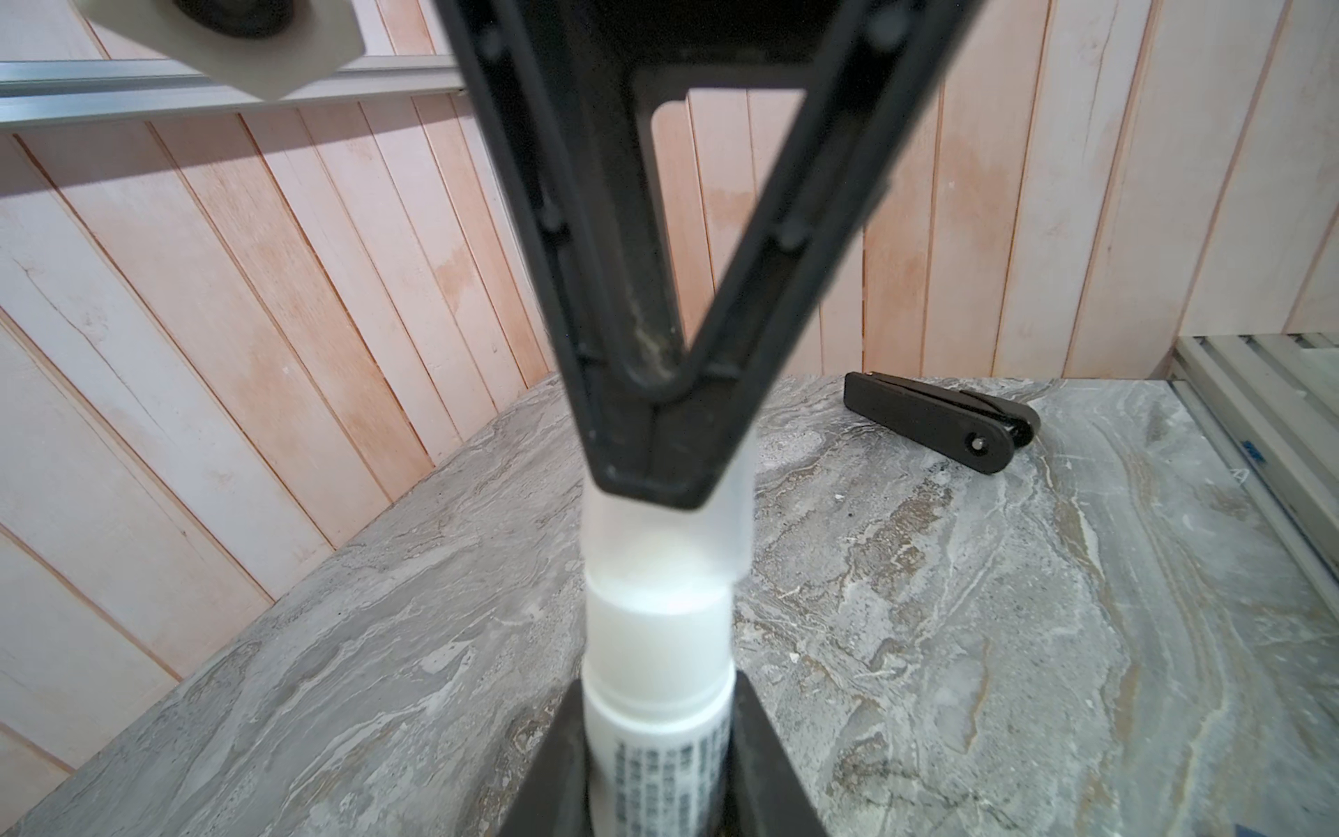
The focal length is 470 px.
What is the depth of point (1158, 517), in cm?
30.7
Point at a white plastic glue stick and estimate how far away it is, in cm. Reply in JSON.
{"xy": [681, 669], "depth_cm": 6.8}
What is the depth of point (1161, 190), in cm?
41.3
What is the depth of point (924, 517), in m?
0.348
